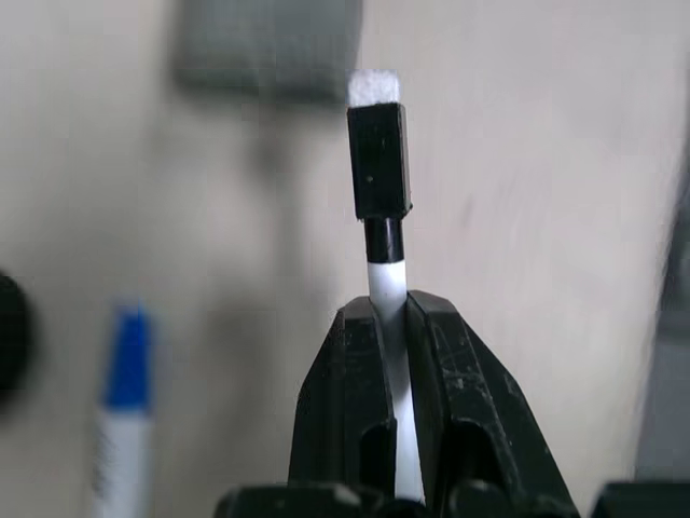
Operator: Which 3D move takes the blue cap at (127,393) to the marker at (121,480), stated as camera left/right, up/down and forward/back distances? [centimeters]
Robot: 0.4 centimeters to the left, 3.2 centimeters down, 0.2 centimeters forward.
Operator: With an aperture of 3 centimeters, is the gripper too narrow for the blue cap at (127,393)?
Robot: Nope.
